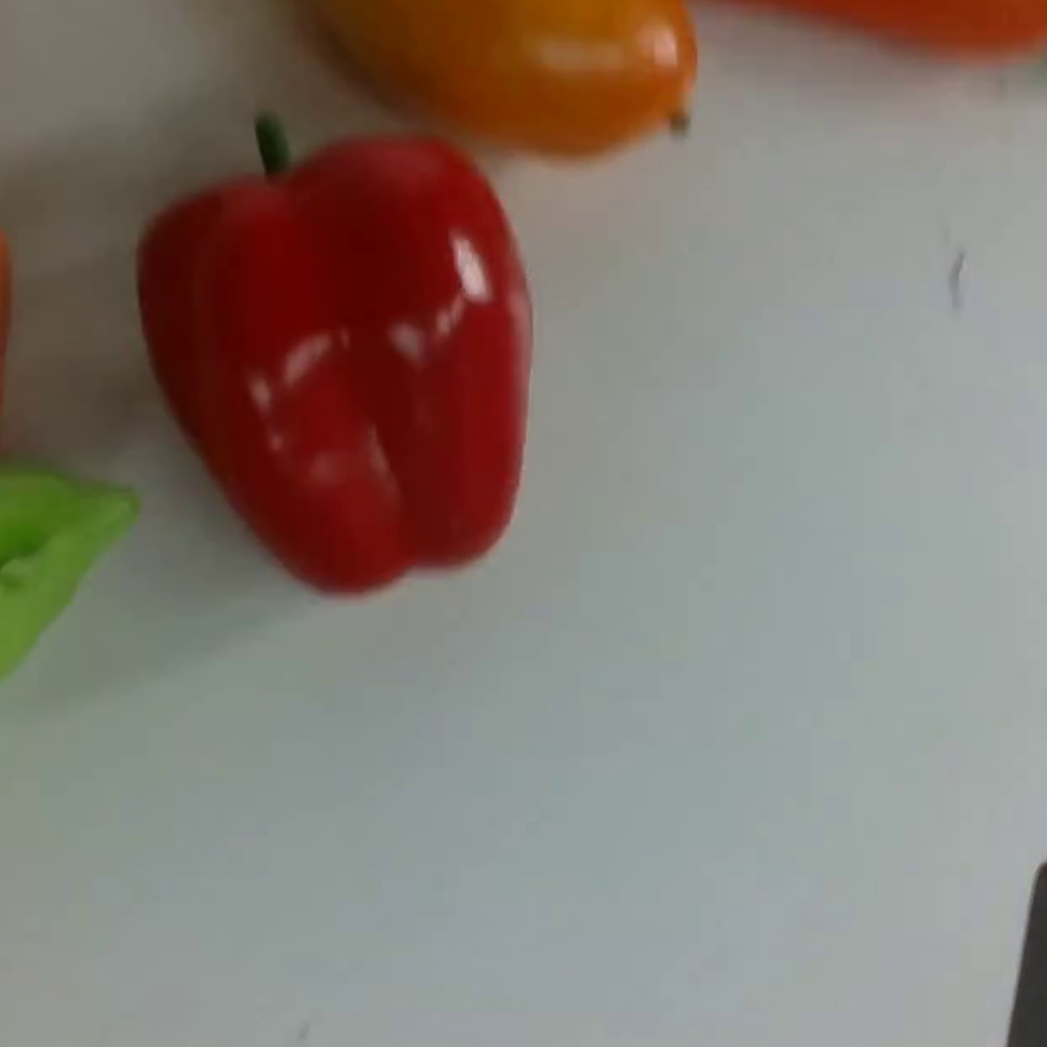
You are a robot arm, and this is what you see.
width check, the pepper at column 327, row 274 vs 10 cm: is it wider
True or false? false
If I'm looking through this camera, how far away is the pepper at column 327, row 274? 27.5 cm
